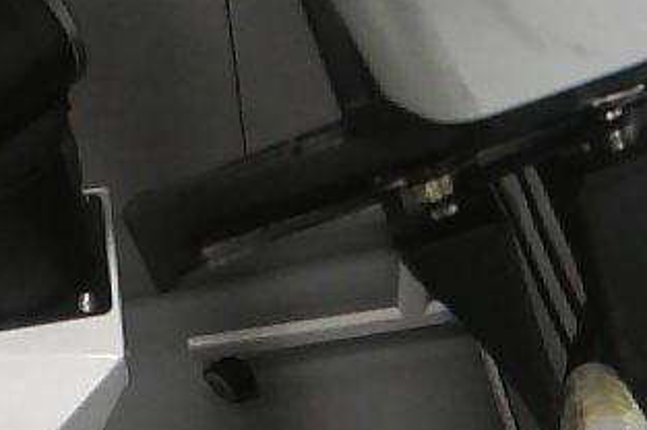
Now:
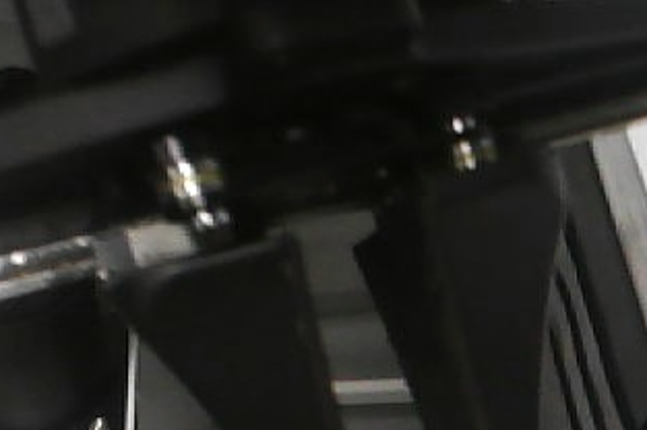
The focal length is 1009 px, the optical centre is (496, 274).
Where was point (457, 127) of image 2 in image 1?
moved
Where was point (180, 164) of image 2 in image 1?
moved
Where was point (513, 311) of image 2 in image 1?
moved
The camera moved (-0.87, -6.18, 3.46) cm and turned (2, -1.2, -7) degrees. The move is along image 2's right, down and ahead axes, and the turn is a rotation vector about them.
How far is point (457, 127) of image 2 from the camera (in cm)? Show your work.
Same point in image 1: it moved, so can't triangulate
Depth: about 14.6 cm
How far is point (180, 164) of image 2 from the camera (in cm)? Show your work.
Same point in image 1: it moved, so can't triangulate
Depth: about 12.3 cm
